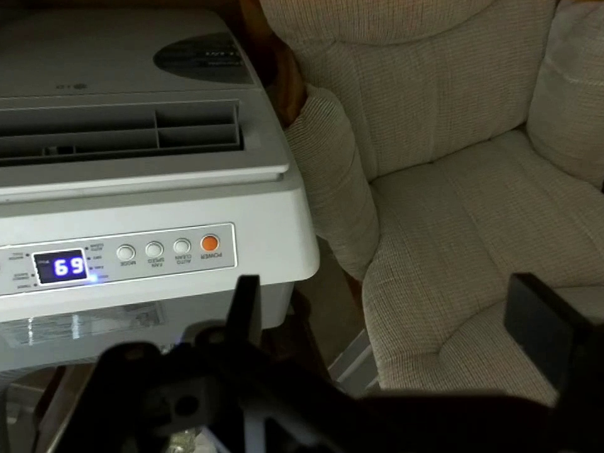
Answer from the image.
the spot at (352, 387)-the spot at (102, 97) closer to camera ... The spot at (102, 97).
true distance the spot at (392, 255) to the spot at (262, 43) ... 43.0 cm.
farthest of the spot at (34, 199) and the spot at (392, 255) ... The spot at (392, 255).
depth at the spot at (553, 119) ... 91.5 cm.
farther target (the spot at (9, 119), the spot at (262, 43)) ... The spot at (262, 43).
